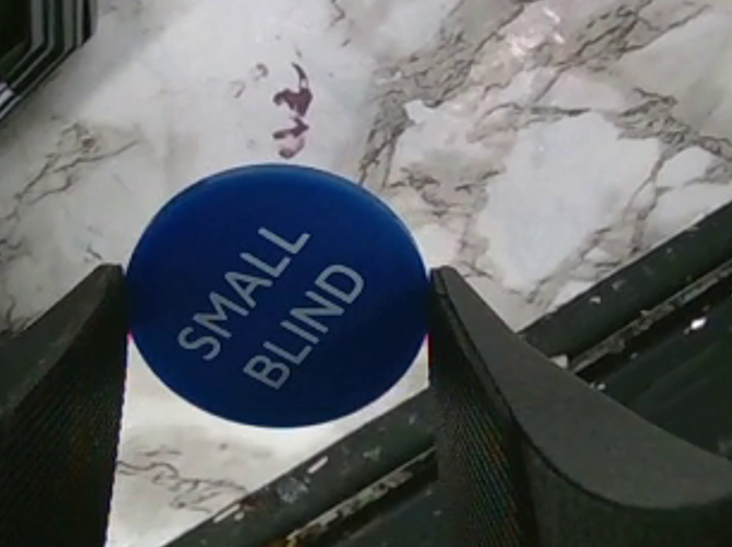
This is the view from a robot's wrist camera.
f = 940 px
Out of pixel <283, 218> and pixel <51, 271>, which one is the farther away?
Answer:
Pixel <51, 271>, by depth.
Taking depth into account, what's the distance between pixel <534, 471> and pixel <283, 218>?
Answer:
Around 2.9 inches, point to point.
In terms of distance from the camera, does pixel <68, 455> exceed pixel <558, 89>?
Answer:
nope
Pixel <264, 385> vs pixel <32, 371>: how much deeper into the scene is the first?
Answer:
It's 2.2 inches deeper.
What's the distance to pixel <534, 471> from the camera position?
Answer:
Roughly 2.9 inches.
